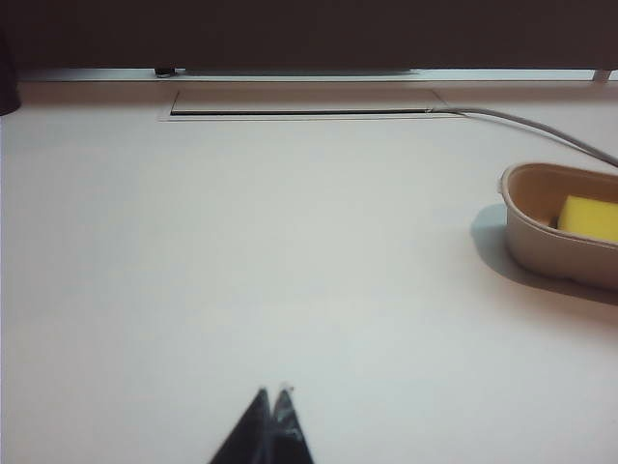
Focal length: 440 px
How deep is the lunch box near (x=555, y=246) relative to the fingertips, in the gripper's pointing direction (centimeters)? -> 19.2 centimeters.
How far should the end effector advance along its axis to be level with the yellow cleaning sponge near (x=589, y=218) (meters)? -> 0.226 meters.
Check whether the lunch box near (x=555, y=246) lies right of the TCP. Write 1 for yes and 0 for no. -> 1
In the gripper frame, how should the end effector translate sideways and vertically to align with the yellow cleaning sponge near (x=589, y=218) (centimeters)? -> 20.7 centimeters right and 6.9 centimeters down.
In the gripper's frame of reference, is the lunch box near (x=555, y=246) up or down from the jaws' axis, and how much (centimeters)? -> 7.2 centimeters down.
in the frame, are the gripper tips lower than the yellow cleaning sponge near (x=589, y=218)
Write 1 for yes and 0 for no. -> 1.
